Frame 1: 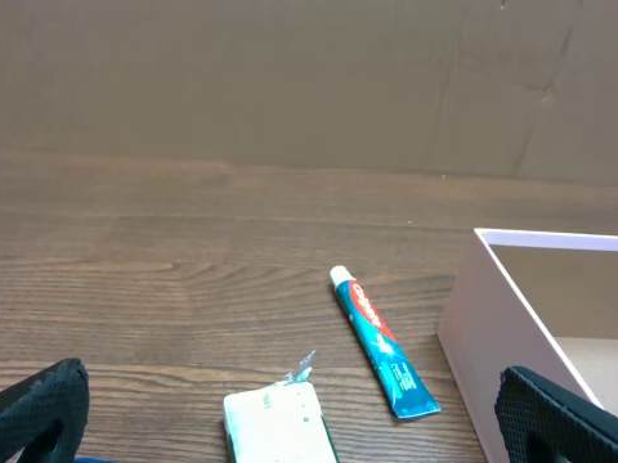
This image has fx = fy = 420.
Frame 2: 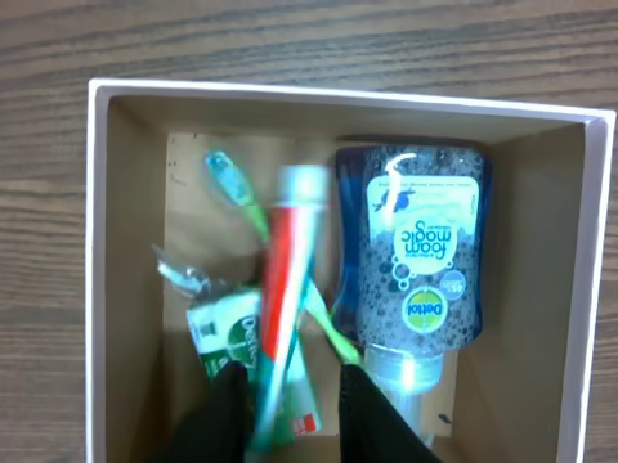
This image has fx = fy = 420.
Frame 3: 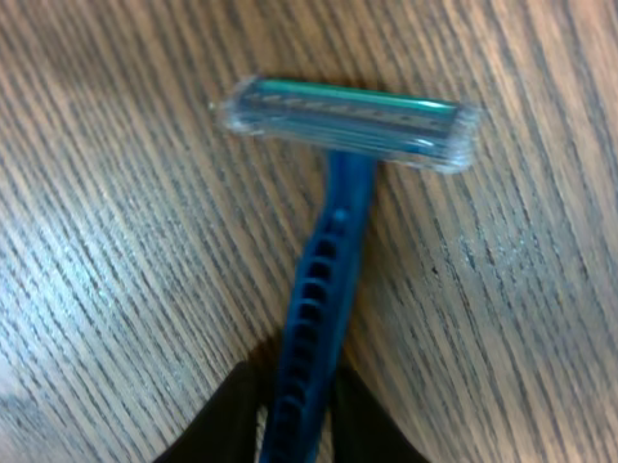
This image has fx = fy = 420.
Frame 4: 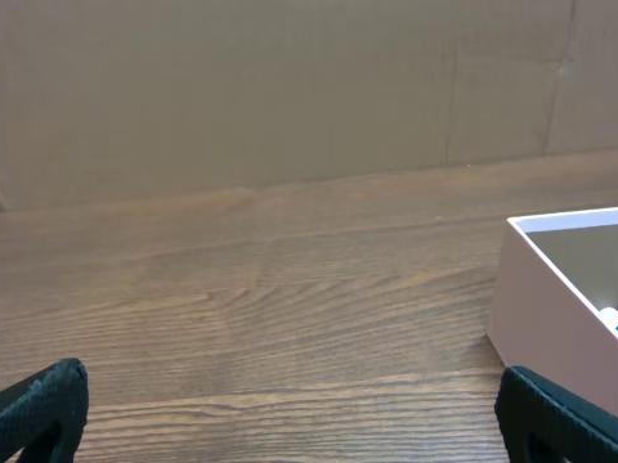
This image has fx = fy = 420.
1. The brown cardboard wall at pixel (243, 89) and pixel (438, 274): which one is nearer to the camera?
pixel (438, 274)
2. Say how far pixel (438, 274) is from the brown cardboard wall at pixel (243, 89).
0.338 m
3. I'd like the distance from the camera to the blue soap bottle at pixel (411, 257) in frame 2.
0.205 m
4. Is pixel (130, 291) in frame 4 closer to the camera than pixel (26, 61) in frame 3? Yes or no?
no
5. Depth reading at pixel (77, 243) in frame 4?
0.503 m
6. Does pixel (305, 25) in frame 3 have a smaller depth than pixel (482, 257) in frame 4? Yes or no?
yes
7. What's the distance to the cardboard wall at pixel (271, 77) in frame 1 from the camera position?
0.542 m
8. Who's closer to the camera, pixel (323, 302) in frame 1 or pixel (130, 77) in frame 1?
pixel (323, 302) in frame 1
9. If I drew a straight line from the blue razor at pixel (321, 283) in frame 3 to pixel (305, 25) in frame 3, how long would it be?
0.051 m
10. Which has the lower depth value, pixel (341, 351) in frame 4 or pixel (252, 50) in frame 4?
pixel (341, 351) in frame 4
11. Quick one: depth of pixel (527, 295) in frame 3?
0.092 m
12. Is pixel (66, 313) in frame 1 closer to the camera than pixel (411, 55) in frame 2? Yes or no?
no
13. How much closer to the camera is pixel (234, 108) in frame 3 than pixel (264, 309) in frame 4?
0.288 m
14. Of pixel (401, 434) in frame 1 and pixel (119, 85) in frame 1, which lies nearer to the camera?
pixel (401, 434) in frame 1
